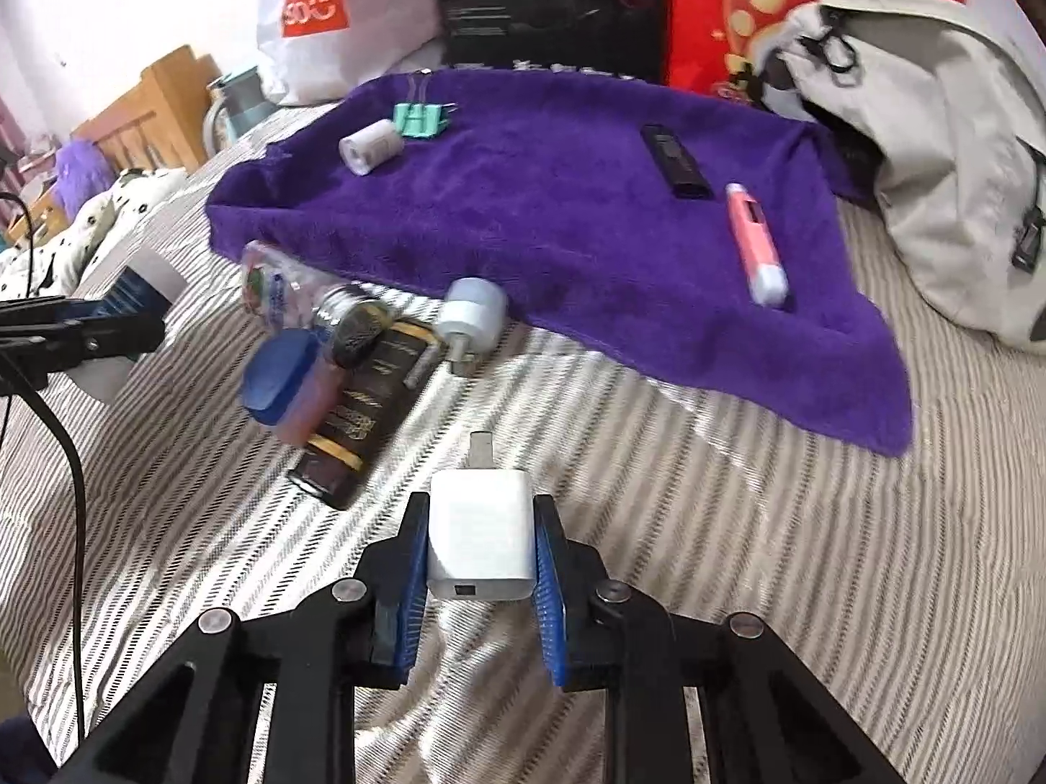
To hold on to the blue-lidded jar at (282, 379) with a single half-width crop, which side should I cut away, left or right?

right

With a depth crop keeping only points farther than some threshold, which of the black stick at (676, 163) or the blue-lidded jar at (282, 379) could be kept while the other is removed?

the black stick

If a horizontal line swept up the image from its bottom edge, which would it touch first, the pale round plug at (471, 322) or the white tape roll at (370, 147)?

the pale round plug

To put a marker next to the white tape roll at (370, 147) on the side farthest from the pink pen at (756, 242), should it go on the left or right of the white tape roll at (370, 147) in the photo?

left

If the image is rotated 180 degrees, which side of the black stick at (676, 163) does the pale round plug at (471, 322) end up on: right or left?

right

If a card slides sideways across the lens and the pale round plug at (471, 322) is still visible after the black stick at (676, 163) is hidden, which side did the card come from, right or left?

right

